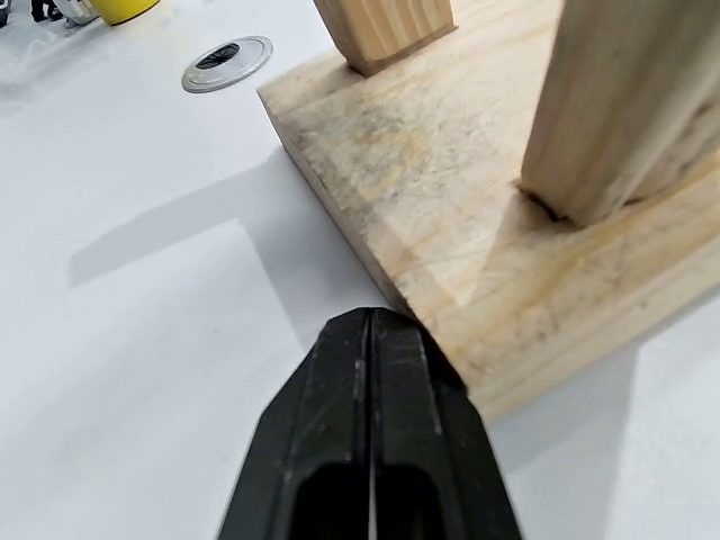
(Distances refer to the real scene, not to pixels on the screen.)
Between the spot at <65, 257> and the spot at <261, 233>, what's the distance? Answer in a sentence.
A string stretched from the spot at <65, 257> to the spot at <261, 233> would measure 3.9 in.
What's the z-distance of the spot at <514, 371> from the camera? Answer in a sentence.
The camera is separated from the spot at <514, 371> by 2.7 in.
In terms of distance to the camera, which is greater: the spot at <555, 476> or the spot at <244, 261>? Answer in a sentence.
For the spot at <555, 476> versus the spot at <244, 261>, the deeper object is the spot at <244, 261>.
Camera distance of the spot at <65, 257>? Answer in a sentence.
The picture puts the spot at <65, 257> at a depth of 6.2 in.
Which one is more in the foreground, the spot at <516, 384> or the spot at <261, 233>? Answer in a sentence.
Of the two, the spot at <516, 384> and the spot at <261, 233>, the one nearest the camera is the spot at <516, 384>.
